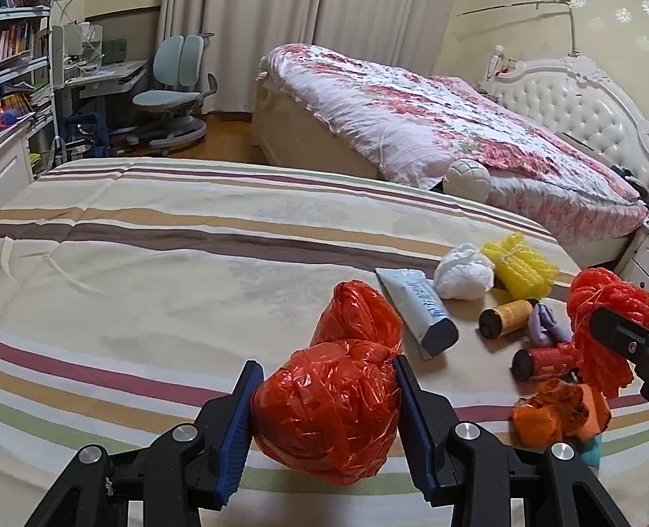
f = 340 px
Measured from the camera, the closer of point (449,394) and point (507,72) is point (449,394).
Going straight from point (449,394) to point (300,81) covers 1.28 meters.
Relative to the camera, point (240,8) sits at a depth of 1.95 meters.
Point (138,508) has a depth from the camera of 0.10 meters.
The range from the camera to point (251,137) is 2.20 meters.
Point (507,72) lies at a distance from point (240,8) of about 2.25 meters.
